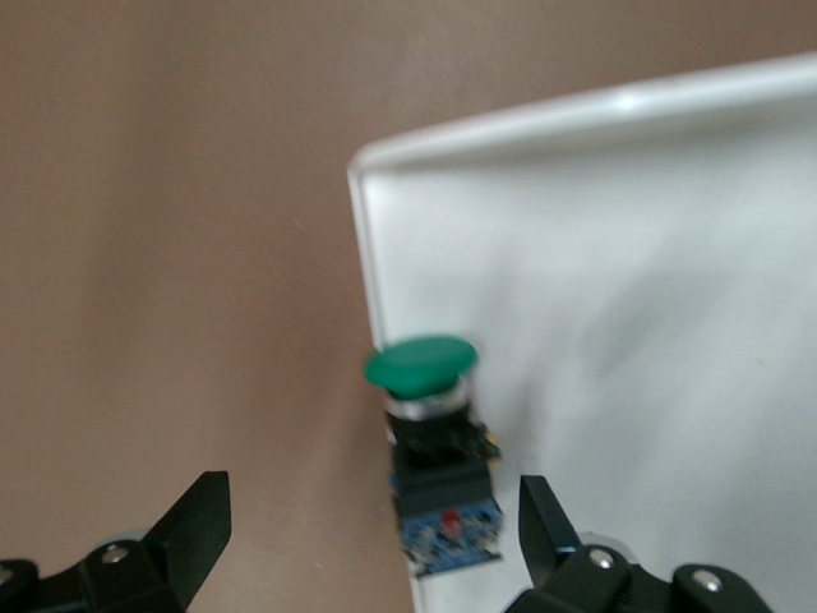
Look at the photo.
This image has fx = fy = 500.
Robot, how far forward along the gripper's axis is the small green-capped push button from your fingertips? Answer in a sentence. Along the gripper's pointing direction, the small green-capped push button lies ahead of the fingertips by 3.8 centimeters.
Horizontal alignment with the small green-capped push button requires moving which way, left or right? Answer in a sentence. With the gripper as reference, the small green-capped push button sits to the right.
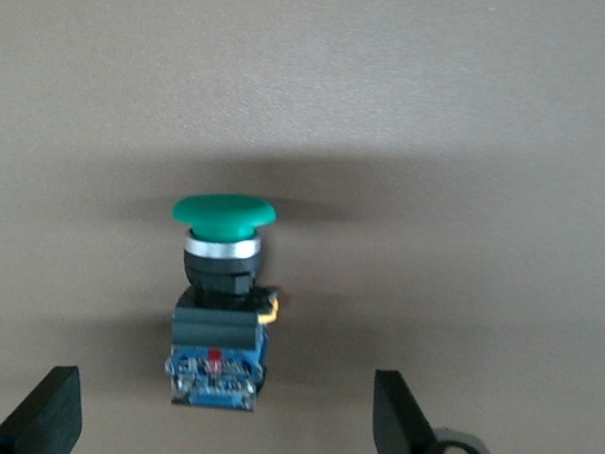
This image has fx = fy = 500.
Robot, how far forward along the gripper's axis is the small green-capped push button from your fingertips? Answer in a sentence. Along the gripper's pointing direction, the small green-capped push button lies ahead of the fingertips by 2.0 centimeters.
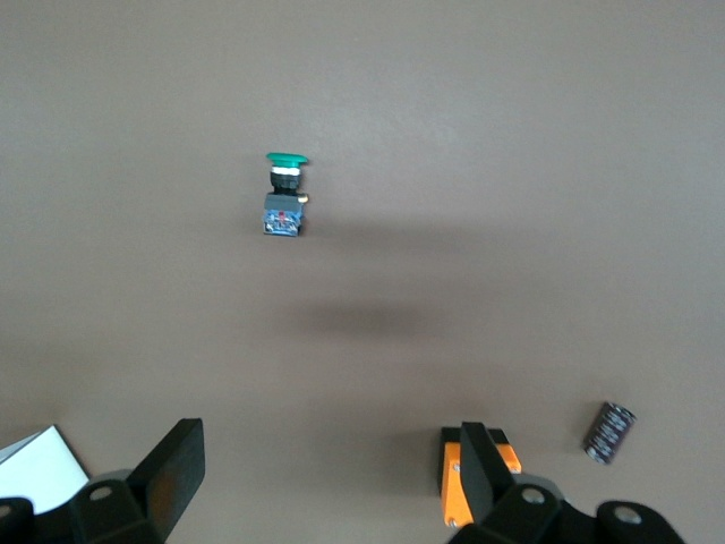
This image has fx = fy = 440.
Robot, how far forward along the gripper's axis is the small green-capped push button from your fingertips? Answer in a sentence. Along the gripper's pointing direction, the small green-capped push button lies ahead of the fingertips by 26.3 centimeters.
